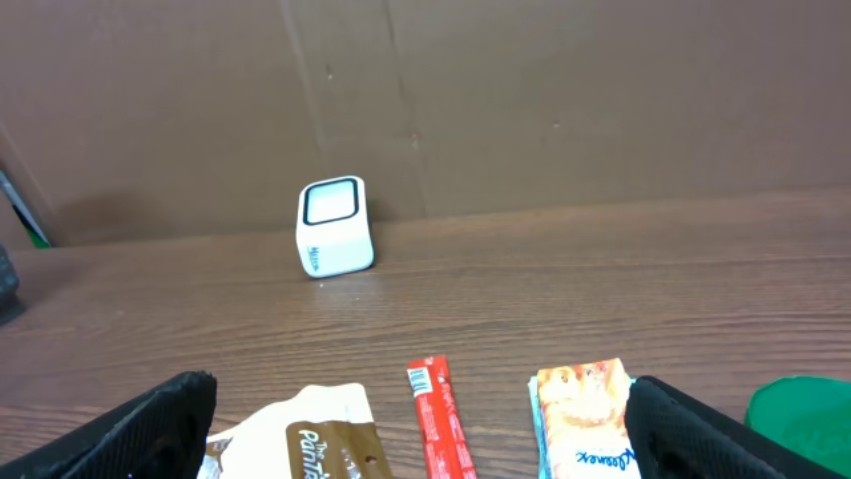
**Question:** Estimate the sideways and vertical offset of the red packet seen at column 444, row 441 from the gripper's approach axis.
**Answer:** 1.4 centimeters to the right, 16.9 centimeters down

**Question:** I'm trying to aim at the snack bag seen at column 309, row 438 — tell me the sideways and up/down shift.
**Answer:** 7.5 centimeters to the left, 16.8 centimeters down

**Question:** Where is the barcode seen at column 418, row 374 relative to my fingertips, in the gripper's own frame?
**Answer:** 0.4 centimeters to the left, 16.9 centimeters down, 19.4 centimeters forward

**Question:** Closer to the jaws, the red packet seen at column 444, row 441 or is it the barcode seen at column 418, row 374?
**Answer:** the red packet

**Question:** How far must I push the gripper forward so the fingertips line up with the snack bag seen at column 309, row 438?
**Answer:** 13.1 centimeters

